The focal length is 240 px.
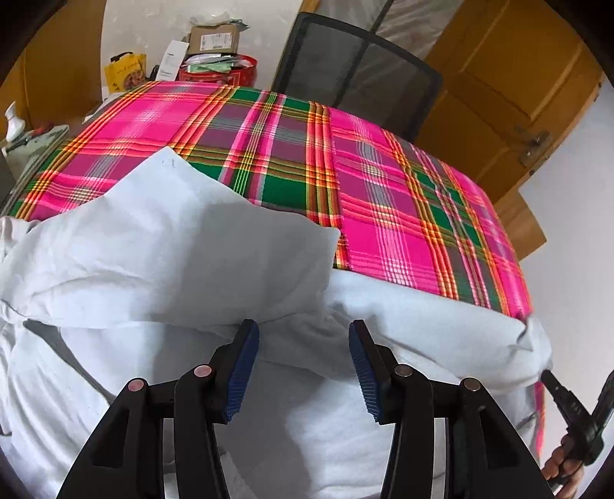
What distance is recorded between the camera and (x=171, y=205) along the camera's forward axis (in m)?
0.140

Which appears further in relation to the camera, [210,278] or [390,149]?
[390,149]

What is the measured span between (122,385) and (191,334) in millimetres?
52

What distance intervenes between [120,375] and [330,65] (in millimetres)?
1543

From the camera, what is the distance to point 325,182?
0.215 meters

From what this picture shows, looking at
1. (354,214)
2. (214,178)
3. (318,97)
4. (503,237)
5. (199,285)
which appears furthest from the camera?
(318,97)

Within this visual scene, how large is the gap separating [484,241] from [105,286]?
1.452ft

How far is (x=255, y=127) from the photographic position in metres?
0.230

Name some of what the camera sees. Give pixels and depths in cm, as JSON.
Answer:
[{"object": "white garment", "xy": [161, 269], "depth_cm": 12.1}, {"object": "plaid tablecloth", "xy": [384, 200], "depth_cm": 23.4}]

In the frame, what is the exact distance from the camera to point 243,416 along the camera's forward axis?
100 mm

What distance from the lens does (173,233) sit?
0.437 feet

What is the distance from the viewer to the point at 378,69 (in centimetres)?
103.0

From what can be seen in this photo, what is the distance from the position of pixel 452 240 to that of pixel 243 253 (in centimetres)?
24.2

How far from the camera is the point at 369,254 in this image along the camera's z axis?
0.188 metres

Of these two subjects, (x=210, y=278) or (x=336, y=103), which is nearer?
(x=210, y=278)

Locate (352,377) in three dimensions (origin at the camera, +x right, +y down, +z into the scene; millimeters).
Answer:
(27, 68, 128)

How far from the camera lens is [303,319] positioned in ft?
0.450

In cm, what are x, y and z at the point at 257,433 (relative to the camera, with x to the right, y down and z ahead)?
(-2.5, 8.7, 9.7)
